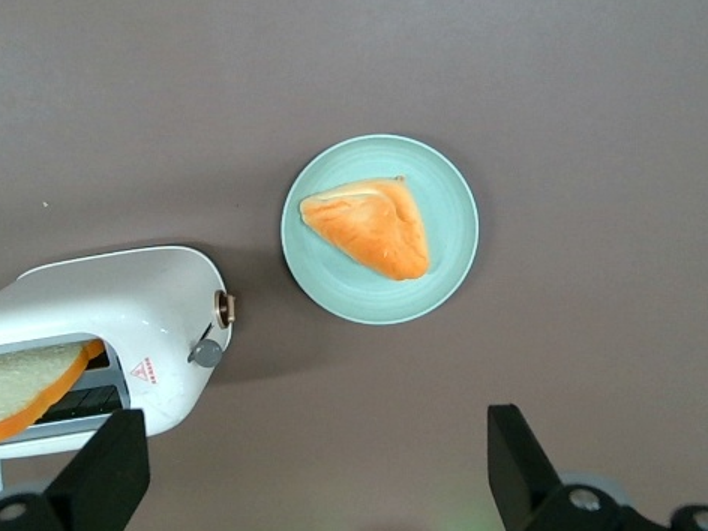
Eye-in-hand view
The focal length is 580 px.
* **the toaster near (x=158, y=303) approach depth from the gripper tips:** 12.5 inches
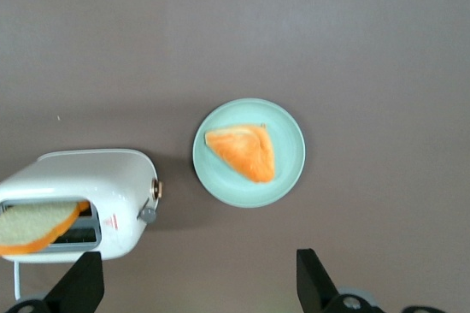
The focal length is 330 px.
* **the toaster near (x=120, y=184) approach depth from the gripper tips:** 12.4 inches
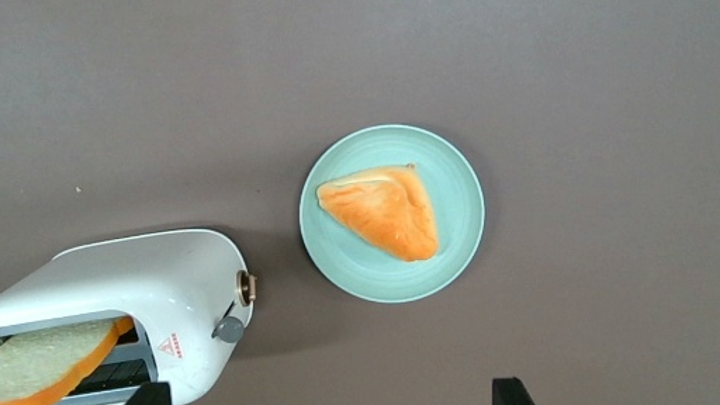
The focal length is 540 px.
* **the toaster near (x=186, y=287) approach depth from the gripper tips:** 12.4 inches
